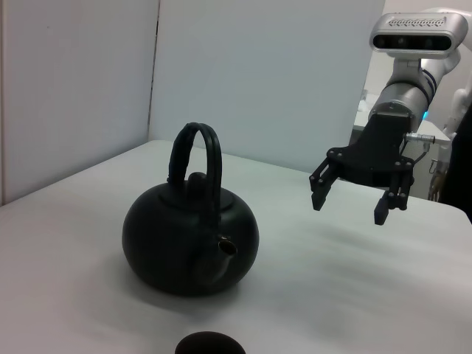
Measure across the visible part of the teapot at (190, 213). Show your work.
Real size ~ 11.8 cm
Opposite edges: (152, 188), (255, 255)
Size in the image = sqrt((255 - 152)**2 + (255 - 188)**2) = 123 px
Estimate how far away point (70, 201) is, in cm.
58.8
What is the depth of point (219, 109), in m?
0.879
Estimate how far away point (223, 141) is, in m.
0.897
